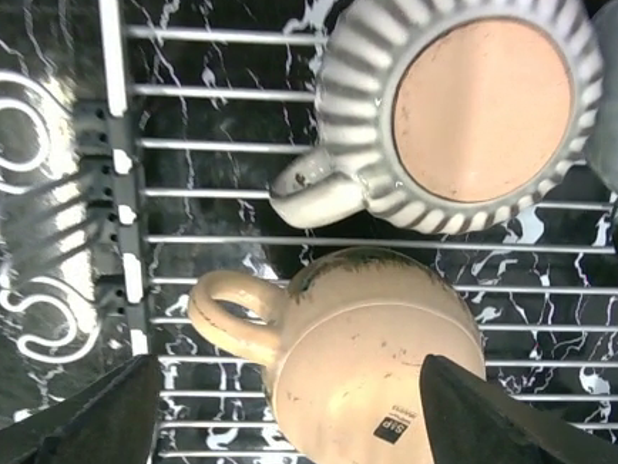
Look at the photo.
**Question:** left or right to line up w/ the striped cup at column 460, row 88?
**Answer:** Going by the photo, right.

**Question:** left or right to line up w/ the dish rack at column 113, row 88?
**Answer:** Going by the photo, left.

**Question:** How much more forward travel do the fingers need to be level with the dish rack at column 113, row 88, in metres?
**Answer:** 0.122 metres or so.

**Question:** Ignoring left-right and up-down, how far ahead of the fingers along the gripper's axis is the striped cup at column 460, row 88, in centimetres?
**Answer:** The striped cup at column 460, row 88: 8.0 centimetres.

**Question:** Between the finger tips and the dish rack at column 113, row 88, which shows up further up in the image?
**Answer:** The dish rack at column 113, row 88 is further up in the image.

